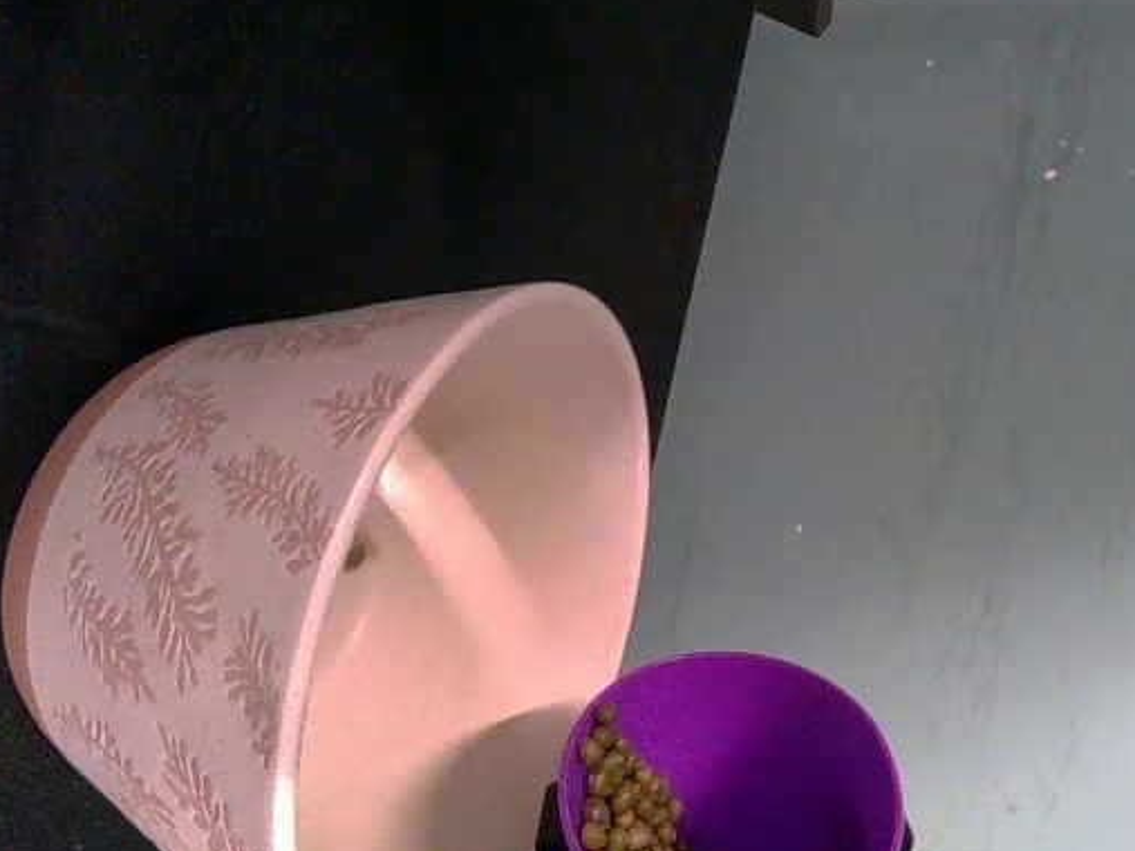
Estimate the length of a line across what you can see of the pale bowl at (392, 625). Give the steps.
Actual size ≈ 11.2 cm
Opposite edges: (150, 840), (562, 284)
Apparent size = √((562 - 150)² + (840 - 284)²) = 692 px
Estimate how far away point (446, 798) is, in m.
0.206
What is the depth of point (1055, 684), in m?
0.672
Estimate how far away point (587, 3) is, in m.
0.306
